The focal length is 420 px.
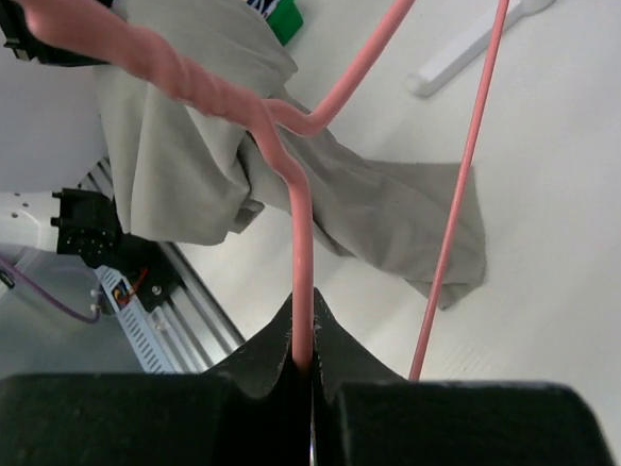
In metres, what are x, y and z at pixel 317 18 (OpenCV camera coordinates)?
(0.011, -0.353, 0.688)

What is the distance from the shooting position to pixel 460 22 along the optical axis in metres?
0.54

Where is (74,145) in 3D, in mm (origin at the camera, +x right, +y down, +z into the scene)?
(-453, -168, 800)

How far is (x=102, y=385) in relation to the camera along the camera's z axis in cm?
3.4

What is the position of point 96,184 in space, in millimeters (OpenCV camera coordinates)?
(-418, -94, 813)

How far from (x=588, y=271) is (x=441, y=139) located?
21.0 centimetres

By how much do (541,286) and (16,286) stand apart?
899 mm

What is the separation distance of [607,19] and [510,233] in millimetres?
265

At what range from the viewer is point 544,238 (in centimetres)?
39.1

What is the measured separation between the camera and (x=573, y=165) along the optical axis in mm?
405

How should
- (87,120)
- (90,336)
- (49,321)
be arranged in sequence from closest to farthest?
(90,336)
(49,321)
(87,120)

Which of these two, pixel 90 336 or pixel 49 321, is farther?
pixel 49 321

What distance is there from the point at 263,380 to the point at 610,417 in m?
0.36

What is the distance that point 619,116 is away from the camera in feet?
1.32

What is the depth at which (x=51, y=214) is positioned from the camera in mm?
515

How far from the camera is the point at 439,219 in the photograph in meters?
0.44

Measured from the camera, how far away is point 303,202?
0.10 meters

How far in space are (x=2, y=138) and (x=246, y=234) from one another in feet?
1.63

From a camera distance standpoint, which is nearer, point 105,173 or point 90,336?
point 90,336

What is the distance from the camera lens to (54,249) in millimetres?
527

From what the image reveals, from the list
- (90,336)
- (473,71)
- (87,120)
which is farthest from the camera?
(87,120)

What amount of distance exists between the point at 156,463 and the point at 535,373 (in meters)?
0.40

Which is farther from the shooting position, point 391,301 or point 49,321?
point 49,321
